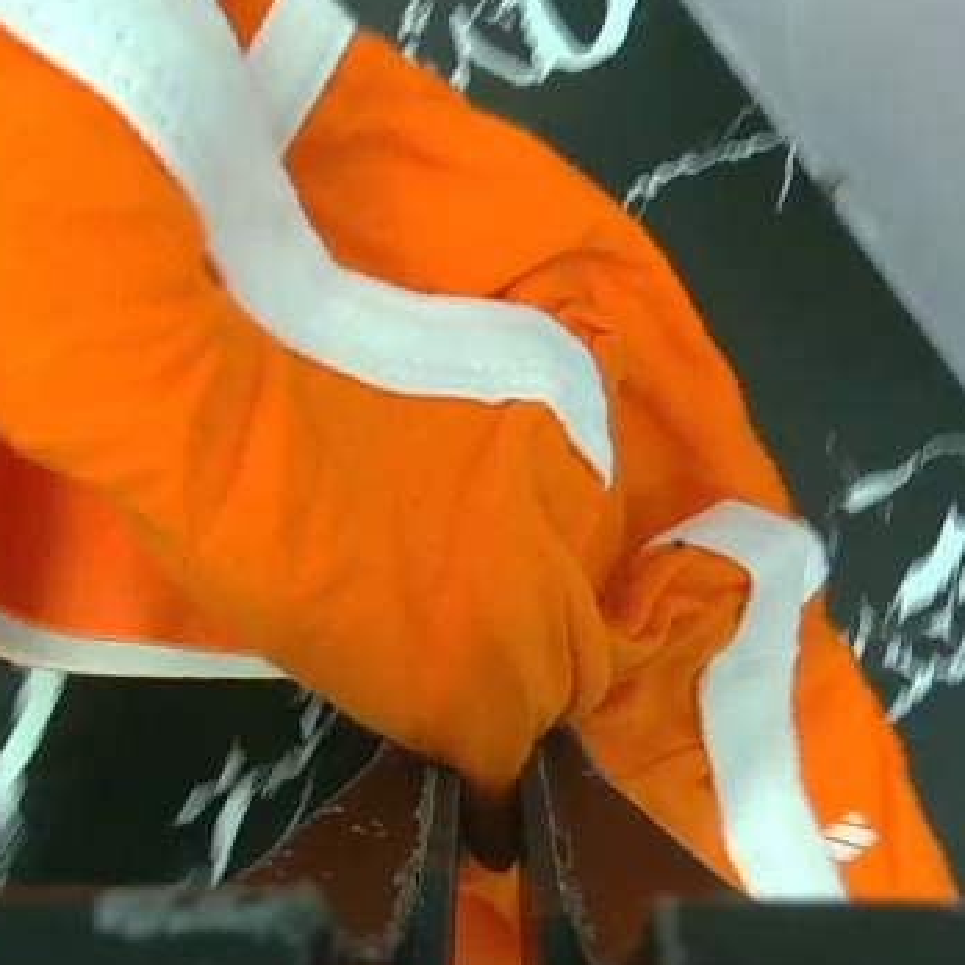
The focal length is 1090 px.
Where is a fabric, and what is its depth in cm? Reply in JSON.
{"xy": [79, 320], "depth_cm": 8.9}
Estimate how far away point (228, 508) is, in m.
0.10
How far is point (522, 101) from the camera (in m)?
0.16
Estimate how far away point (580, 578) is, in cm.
11.5
